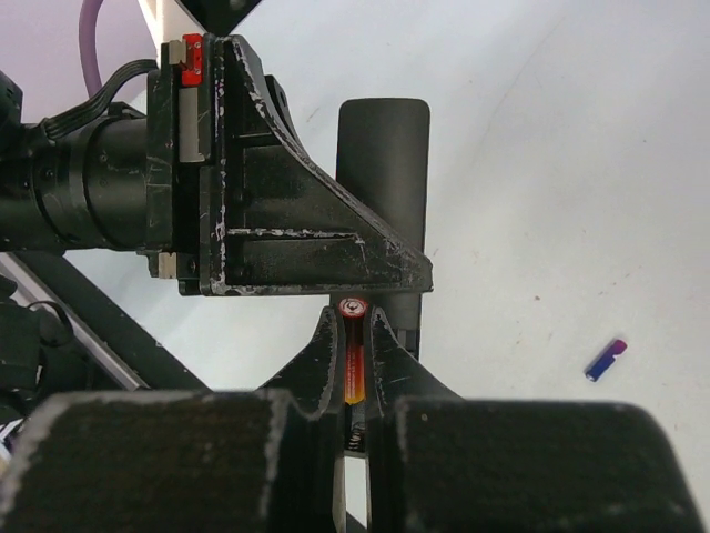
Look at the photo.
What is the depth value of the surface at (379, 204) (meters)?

Somewhere near 0.180 meters.

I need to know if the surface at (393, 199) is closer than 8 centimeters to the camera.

No.

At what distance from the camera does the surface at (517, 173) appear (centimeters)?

It's 45.5 centimeters away.

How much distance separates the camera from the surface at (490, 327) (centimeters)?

Maybe 39.5 centimeters.

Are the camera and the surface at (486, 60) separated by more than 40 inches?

No.

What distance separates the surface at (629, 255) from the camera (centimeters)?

It's roughly 40.1 centimeters from the lens.

